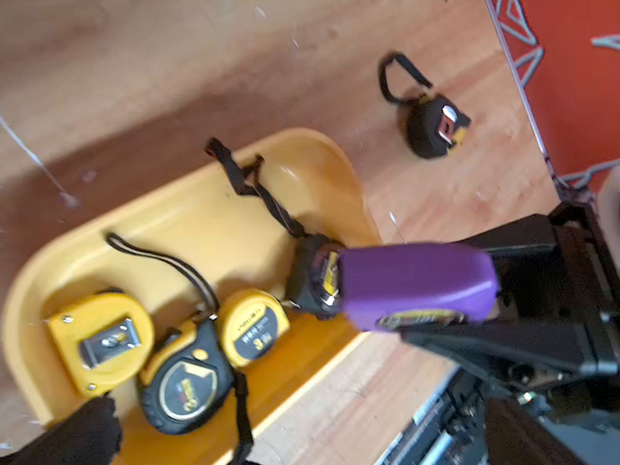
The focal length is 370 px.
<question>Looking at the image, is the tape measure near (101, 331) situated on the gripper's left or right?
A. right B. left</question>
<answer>B</answer>
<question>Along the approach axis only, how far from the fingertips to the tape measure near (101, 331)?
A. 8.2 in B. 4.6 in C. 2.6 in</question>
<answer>B</answer>
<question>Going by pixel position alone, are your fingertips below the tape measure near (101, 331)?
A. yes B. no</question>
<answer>A</answer>
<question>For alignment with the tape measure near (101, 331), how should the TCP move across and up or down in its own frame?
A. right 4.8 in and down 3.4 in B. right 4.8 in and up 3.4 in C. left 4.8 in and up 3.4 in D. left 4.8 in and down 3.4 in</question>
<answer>D</answer>
